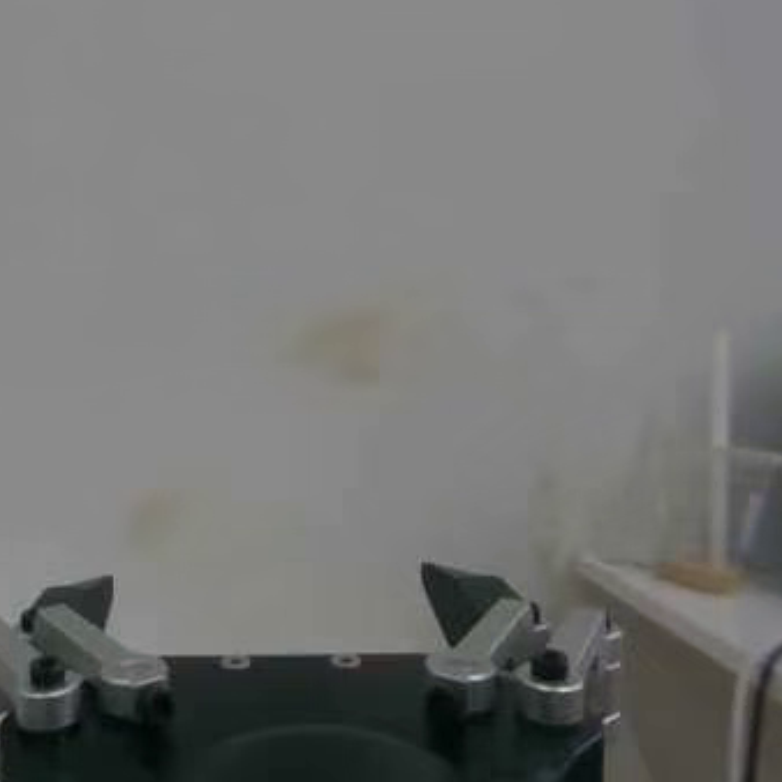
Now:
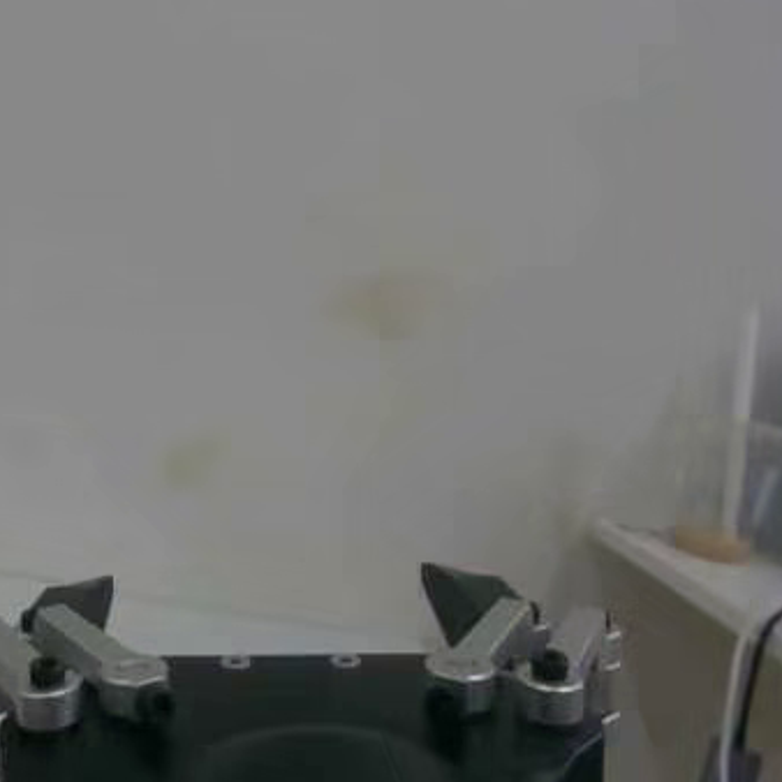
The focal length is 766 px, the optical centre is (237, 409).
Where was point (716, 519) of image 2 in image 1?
[703, 550]
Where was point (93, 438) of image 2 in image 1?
[53, 501]
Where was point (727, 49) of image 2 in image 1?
[673, 74]
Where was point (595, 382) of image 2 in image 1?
[569, 414]
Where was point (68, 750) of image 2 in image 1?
on the gripper
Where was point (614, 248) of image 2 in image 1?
[577, 277]
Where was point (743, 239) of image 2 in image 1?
[706, 261]
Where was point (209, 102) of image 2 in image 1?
[156, 151]
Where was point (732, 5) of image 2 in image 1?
[674, 32]
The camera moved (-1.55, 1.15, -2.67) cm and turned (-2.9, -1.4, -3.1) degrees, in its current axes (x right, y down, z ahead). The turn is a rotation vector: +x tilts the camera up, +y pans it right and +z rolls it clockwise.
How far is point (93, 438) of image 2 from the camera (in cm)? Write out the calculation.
Same point in image 1: (53, 501)
Lens distortion: small
Corrected for the turn = (53, 501) rotated by (2.9, 1.4, 3.1) degrees = (70, 452)
Shift in x = 70 - 93 = -23 px
Pixels from centre = 70 - 237 = -167 px
Depth = (focal length × move right - pixels from centre × move ahead) / shift = (766 × (-1.55) - (-167) × (-2.67)) / (-23) = (-1187.3 - 445.89) / (-23) = -1633.19 / (-23) = 71.0 cm
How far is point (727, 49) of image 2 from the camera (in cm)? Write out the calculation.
Same point in image 1: (673, 74)
Lens distortion: too large to triangulate
Depth by eye ≈ 67.6 cm
